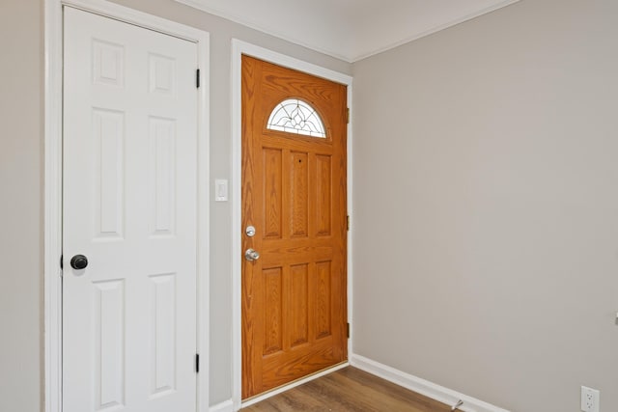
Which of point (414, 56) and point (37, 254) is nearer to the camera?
point (37, 254)

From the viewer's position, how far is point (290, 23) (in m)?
2.49

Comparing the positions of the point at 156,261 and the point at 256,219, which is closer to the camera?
the point at 156,261

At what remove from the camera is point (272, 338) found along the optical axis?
8.05ft

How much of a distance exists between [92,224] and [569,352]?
94.5 inches

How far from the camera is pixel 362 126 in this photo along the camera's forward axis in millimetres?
2854

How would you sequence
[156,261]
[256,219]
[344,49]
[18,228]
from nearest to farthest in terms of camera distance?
[18,228], [156,261], [256,219], [344,49]

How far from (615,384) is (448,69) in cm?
187

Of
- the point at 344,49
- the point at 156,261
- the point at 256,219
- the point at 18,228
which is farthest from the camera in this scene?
the point at 344,49

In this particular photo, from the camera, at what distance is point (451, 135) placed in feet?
7.64

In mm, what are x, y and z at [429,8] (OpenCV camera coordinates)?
(771, -1270, 2400)

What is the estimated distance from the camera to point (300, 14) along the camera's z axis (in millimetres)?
2516

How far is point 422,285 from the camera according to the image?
2.47 meters

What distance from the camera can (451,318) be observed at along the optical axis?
2324 mm

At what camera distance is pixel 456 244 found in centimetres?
231

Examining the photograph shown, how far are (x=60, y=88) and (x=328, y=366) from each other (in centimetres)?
240

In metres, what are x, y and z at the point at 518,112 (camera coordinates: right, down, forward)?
(1.14, -0.51, 2.04)

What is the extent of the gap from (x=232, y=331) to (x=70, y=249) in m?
0.99

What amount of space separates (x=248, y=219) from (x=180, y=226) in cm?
44

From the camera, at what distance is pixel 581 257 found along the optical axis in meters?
1.83

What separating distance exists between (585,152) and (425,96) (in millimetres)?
982

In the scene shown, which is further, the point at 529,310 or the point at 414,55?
the point at 414,55

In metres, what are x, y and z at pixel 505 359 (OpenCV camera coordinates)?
(1.09, 0.85, 2.08)
